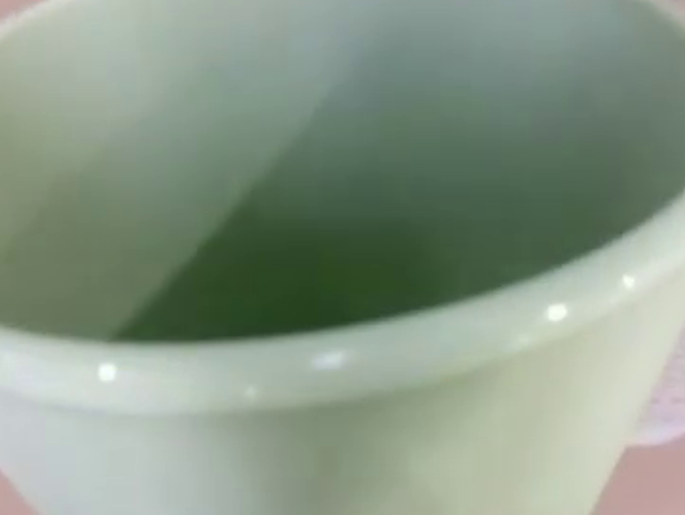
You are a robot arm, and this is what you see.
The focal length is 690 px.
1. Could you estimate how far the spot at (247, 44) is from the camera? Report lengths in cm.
~12.0 cm
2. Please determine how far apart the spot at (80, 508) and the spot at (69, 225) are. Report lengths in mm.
~60 mm
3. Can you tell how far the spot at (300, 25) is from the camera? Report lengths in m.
~0.120 m
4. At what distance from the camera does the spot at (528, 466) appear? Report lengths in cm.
~5.9 cm
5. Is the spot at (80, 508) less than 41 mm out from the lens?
no
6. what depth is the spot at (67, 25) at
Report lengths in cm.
~10.2 cm
